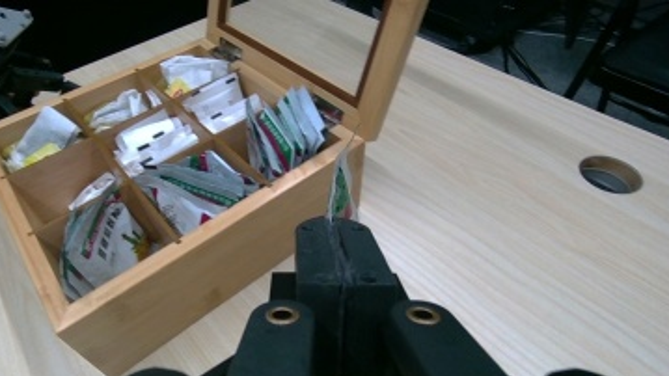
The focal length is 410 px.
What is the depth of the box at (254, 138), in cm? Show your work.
Actual span: about 27.2 cm
Edges: (27, 264), (407, 55)
Span in the image = sqrt((407 - 27)^2 + (264 - 55)^2) = 434 px
Distance from the camera = focal length * actual span / span in the image = 410 * 27.2 / 434 = 25.7 cm
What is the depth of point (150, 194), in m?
0.29
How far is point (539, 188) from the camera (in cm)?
35.6
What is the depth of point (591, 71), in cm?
90.8
